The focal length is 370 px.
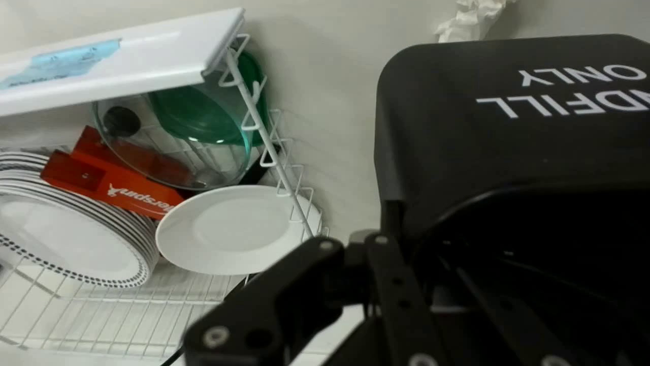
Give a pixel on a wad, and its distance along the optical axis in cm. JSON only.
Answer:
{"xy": [469, 23], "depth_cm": 32.4}

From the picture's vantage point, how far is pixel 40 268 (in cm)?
69.4

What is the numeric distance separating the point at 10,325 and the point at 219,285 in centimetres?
41.5

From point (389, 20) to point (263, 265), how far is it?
0.423 m

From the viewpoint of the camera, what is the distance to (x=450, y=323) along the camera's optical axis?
9.5 centimetres

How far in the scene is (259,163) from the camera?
1.587 ft

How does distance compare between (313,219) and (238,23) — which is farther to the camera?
(313,219)

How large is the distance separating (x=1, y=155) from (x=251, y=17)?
16.28 inches

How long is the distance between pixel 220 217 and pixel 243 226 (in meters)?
0.038

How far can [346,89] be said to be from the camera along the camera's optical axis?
15.59 inches

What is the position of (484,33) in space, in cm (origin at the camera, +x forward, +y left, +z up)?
(33.1, -13.9, 13.3)

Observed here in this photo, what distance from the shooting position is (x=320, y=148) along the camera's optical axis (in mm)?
465

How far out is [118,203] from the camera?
1.604 feet

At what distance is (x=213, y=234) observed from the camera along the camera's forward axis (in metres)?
0.558

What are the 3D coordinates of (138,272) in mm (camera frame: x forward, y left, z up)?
(612, 311, -145)

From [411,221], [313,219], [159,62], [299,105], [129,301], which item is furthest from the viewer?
[129,301]

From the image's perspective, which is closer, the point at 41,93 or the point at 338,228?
the point at 41,93

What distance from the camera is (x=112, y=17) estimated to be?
370 mm
